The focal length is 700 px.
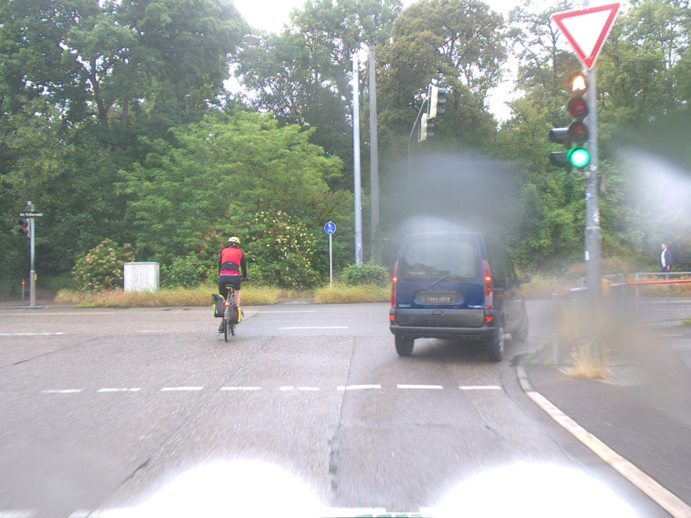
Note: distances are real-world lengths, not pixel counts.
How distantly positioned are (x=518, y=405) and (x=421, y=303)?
9.43 feet

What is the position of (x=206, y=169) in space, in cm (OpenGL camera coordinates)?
(-600, 368, -3034)

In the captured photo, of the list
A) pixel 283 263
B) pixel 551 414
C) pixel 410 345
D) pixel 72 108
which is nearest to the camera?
pixel 551 414

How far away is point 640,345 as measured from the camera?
10108 millimetres

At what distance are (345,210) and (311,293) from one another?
628cm

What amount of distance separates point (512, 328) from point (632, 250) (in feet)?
73.1

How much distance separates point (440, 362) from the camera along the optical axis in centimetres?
973

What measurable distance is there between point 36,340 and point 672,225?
88.8ft

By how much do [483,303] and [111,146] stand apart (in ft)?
98.5

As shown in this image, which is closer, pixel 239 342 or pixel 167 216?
pixel 239 342

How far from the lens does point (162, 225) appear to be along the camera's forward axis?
2939 centimetres

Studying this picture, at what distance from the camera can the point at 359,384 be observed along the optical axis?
26.9 ft

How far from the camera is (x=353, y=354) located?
10820 mm

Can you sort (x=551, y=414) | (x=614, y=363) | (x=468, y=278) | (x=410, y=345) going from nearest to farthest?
1. (x=551, y=414)
2. (x=614, y=363)
3. (x=468, y=278)
4. (x=410, y=345)

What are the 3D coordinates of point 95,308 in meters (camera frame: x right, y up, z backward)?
(-7.94, -1.50, -22.54)

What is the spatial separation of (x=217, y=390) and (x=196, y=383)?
24.5 inches

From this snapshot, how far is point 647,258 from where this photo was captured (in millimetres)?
31238

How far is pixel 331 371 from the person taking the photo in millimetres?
9181

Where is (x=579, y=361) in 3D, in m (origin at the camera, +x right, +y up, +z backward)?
(2.82, -1.18, -8.31)

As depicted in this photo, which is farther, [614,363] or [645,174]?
[645,174]

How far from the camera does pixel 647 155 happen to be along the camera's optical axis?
37.6 m

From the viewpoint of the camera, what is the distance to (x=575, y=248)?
31207mm

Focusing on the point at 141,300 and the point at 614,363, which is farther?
the point at 141,300
